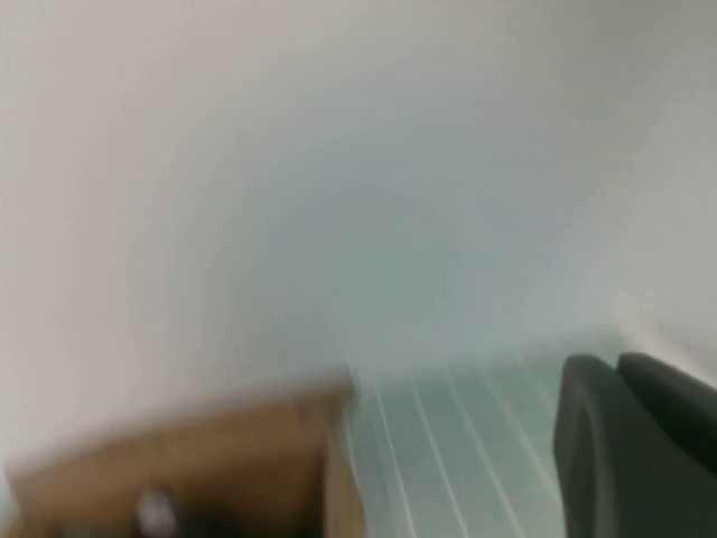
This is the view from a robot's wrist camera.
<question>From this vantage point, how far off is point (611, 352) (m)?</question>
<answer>0.850 metres</answer>
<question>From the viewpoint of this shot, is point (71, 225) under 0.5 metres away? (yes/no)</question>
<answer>no</answer>
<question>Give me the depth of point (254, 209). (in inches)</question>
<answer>29.3 inches</answer>
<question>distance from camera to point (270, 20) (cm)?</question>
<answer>64.7 centimetres</answer>
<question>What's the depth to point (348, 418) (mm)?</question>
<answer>875 millimetres</answer>
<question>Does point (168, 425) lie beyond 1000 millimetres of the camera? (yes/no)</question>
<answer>no</answer>
